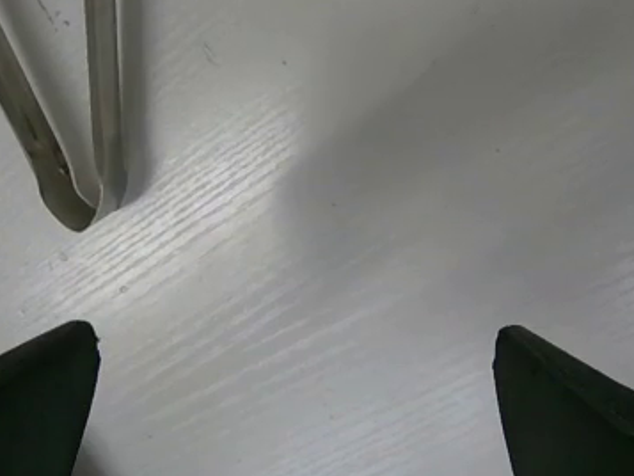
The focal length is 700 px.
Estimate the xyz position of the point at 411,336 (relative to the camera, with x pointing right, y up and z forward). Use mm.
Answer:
(32, -33, 234)

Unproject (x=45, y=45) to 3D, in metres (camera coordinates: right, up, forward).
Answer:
(-0.089, 0.063, 0.230)

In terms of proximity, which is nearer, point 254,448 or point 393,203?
point 393,203

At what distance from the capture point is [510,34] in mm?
206

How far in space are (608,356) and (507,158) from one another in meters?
0.07

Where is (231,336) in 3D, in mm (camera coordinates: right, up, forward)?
(-30, -35, 245)

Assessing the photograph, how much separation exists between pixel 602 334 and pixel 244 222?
0.402 ft

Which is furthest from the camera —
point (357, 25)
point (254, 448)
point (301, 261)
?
point (254, 448)

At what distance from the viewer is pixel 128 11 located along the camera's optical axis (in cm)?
22.3

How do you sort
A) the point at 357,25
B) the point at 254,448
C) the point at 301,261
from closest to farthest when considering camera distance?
1. the point at 357,25
2. the point at 301,261
3. the point at 254,448

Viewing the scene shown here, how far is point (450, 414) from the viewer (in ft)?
0.78

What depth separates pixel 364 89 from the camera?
0.22 meters

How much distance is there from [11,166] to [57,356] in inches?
5.35

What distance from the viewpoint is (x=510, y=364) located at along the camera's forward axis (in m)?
0.14

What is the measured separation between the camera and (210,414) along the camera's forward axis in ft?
0.83

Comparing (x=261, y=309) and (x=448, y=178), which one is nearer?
(x=448, y=178)

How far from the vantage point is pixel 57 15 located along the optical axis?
226 mm

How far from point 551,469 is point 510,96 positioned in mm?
128

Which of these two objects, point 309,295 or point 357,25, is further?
point 309,295

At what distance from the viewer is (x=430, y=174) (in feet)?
0.72

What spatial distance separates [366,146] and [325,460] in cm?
11.4

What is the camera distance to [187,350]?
24.9 cm

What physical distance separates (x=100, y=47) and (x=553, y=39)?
0.463ft
